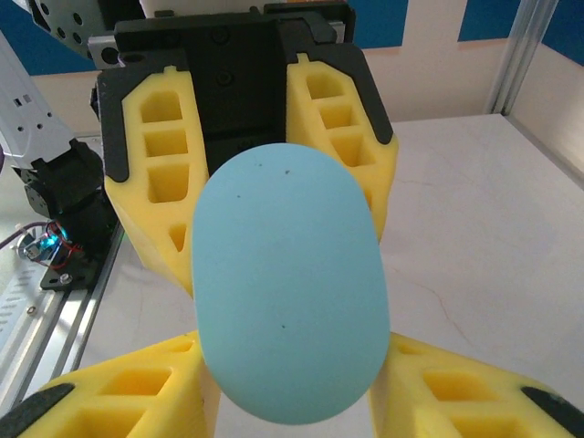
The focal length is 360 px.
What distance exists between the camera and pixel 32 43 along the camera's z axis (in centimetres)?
62.8

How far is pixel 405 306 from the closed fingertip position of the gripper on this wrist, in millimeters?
357

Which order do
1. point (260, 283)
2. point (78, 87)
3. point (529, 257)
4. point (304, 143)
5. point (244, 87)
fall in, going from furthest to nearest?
point (78, 87)
point (529, 257)
point (244, 87)
point (304, 143)
point (260, 283)

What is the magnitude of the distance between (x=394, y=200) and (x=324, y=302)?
0.51 meters

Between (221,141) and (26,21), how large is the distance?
0.69 metres

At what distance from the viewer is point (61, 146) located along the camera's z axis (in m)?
0.41

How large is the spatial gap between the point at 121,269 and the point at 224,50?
16.82 inches

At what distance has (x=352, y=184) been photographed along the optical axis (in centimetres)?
7.7

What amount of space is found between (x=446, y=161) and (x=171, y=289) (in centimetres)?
49.1

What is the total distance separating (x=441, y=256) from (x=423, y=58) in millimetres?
437

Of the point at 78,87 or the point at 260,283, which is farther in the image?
the point at 78,87

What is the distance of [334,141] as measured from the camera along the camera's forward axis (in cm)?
10.3

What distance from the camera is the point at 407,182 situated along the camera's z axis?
1.905ft

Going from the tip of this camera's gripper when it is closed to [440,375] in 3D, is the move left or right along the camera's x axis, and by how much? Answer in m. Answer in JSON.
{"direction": "right", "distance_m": 0.028}

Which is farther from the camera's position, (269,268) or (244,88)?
(244,88)

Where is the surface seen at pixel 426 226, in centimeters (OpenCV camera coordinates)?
(19.6, 1.3, 50.8)

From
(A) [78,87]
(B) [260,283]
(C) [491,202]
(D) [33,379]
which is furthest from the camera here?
(A) [78,87]

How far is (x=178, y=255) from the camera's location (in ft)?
0.28

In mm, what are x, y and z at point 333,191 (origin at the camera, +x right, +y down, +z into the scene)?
(9, -6, 77)

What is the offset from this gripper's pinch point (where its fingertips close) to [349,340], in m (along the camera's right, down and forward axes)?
(0.010, -0.010, -0.024)

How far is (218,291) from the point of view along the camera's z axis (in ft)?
0.23

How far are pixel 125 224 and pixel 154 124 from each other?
0.03m

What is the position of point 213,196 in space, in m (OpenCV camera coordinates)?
(-0.016, -0.004, 0.075)

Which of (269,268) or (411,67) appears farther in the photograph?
(411,67)

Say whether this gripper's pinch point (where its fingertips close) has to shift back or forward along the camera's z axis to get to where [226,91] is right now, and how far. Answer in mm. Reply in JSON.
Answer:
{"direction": "forward", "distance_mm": 39}

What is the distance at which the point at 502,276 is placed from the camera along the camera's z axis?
439mm

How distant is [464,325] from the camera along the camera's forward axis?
15.54 inches
